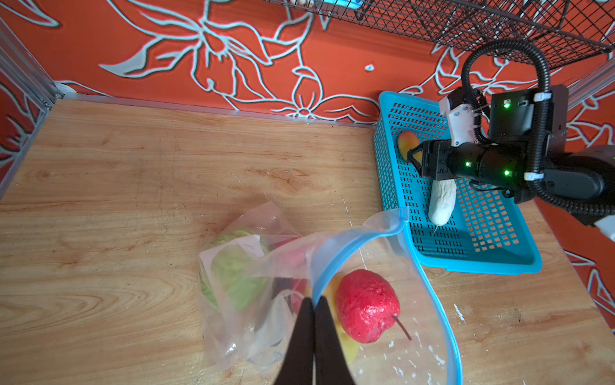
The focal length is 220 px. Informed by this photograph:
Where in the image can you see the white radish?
[440,203]

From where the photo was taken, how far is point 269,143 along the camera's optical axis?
1.561ft

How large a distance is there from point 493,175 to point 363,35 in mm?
317

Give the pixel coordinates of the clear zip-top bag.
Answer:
(239, 233)

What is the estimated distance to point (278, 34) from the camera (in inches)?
15.36

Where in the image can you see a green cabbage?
[236,277]

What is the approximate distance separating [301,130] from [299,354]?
481mm

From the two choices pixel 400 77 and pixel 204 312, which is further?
pixel 400 77

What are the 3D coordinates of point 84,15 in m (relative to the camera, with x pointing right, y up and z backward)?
(-0.358, 0.248, -0.336)

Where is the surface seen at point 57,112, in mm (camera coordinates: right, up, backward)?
(-466, 123, -392)

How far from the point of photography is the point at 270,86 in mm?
475

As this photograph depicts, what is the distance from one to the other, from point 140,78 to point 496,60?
76.1 centimetres

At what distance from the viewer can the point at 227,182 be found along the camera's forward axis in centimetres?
41.1

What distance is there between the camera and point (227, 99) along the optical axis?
48.9 cm

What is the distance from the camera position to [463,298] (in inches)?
16.49

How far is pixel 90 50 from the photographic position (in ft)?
1.239

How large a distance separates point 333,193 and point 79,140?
0.473 m

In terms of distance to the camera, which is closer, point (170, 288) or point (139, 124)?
point (170, 288)

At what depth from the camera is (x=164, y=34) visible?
37.1 centimetres

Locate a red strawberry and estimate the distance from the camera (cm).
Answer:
(366, 306), 18.8 cm

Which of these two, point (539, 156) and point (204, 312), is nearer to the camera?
point (539, 156)
